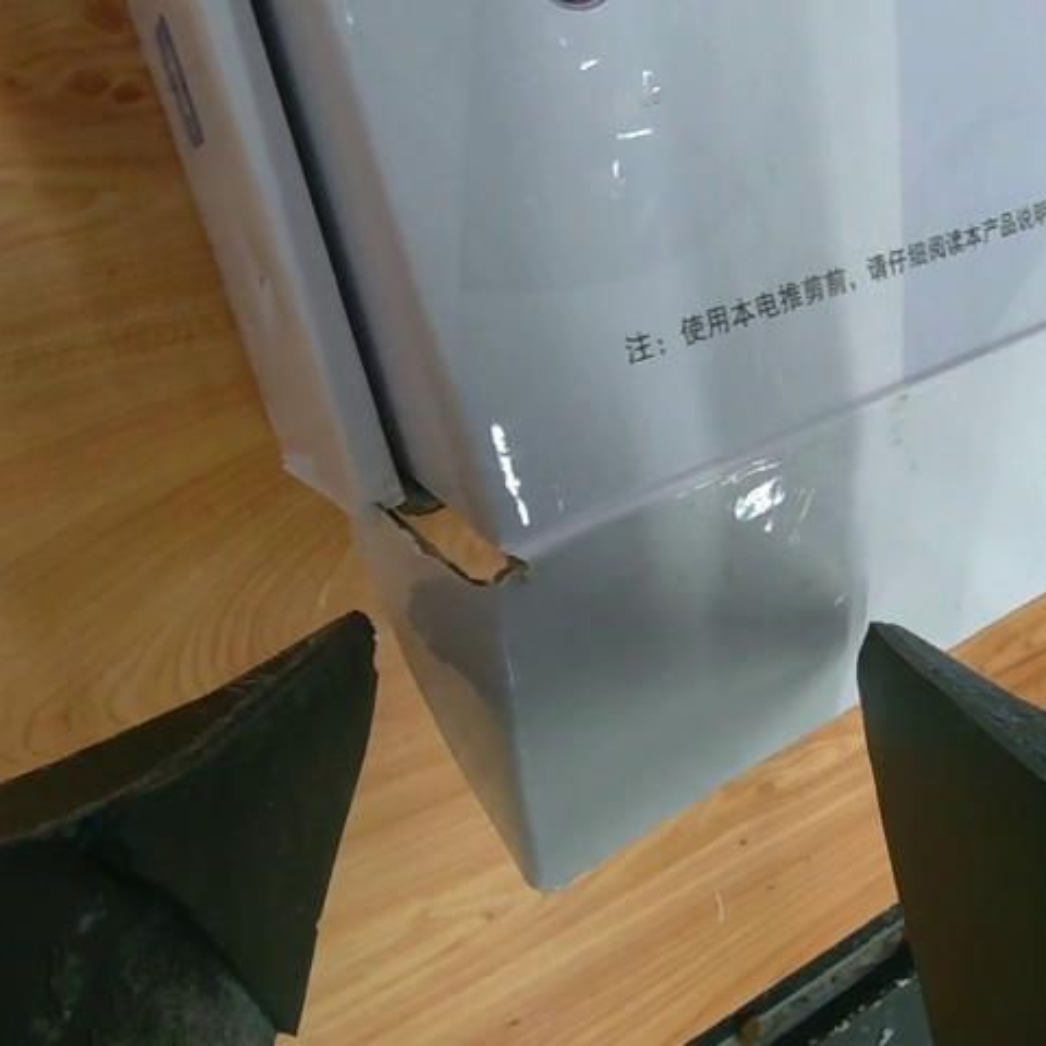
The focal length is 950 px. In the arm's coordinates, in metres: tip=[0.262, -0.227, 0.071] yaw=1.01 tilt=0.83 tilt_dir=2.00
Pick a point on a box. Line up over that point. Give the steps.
Box: at (816, 299)
Going straight down, the gripper lands at: (616, 642)
Error right in the image ≈ 0.016 m
Error up in the image ≈ 0.052 m
Image right, in the arm's axes = (cos(yaw), sin(yaw)) = (cos(1.01), sin(1.01)) = (0.532, 0.847)
Image up, in the arm's axes = (-sin(yaw), cos(yaw)) = (-0.847, 0.532)
Move = error right × image right + error up × image up = 0.016 × (0.532, 0.847) + 0.052 × (-0.847, 0.532) = (-0.036, 0.041) m
Goal = tip + move = (0.262, -0.227) + (-0.036, 0.041) = (0.226, -0.186) m
Distance to move = √((-0.036)² + 0.041²) = 0.055 m
Lined up before the move (within 0.02 m)? 0.055 ≥ 0.02, so no
